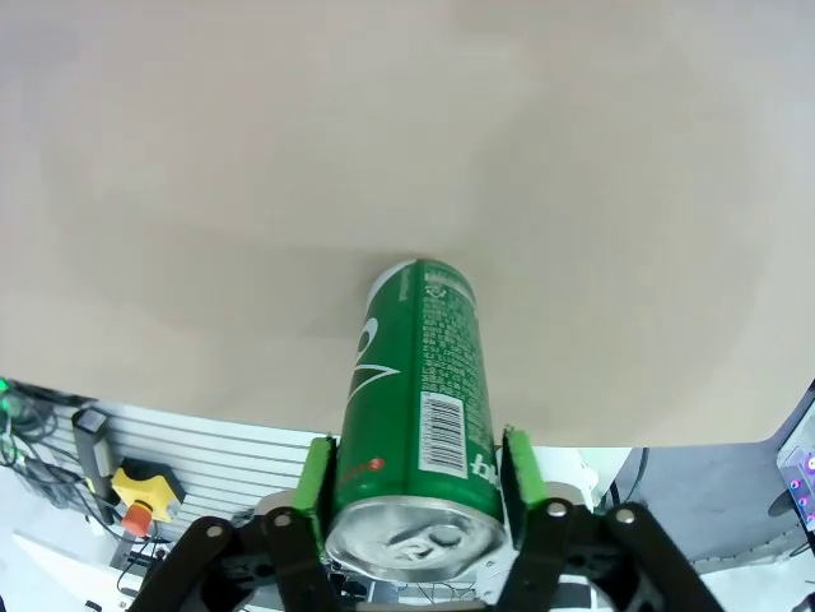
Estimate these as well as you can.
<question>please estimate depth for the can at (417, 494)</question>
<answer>I'd say 10 cm.</answer>
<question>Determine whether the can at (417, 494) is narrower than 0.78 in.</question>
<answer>nope</answer>
